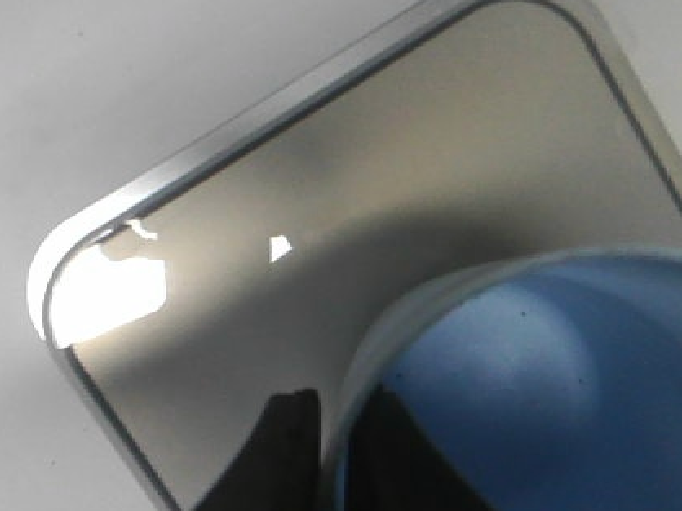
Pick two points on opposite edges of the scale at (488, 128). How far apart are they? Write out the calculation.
Real size ≈ 13.8 cm
Edge pixels: (89, 402), (642, 90)
Size in pixels = √((642 − 89)² + (402 − 90)²) = 635 px
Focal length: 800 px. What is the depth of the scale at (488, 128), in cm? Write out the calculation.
Distance from the camera = focal length × real size ÷ size in pixels = 800 × 13.8 ÷ 635 = 17.4 cm
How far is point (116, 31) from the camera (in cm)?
19.7
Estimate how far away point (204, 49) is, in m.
0.200
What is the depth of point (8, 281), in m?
0.198
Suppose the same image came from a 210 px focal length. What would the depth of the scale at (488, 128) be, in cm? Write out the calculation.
Distance from the camera = focal length × real size ÷ size in pixels = 210 × 13.8 ÷ 635 = 4.6 cm
